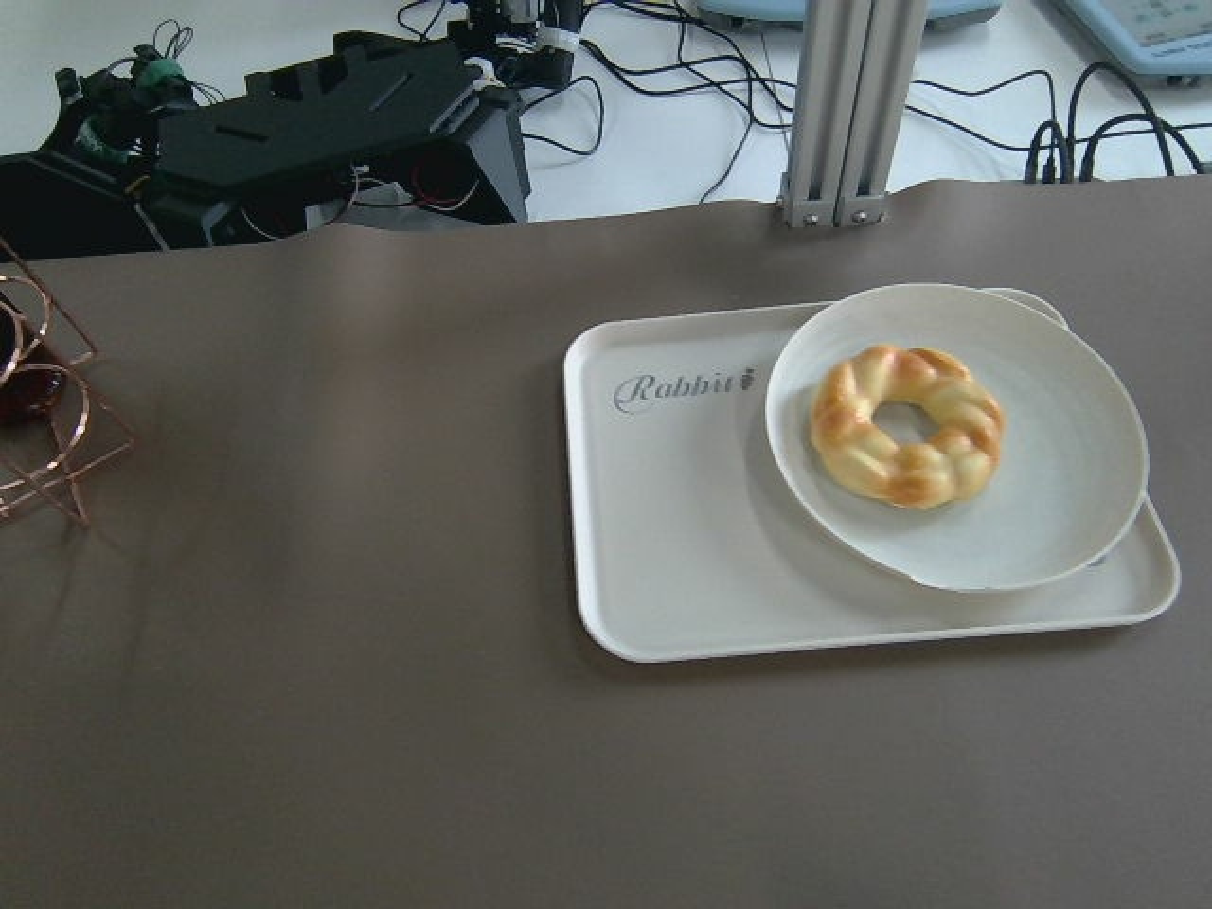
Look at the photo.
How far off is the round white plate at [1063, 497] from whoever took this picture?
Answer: 48.2 centimeters.
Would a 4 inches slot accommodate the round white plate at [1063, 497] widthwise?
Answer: No.
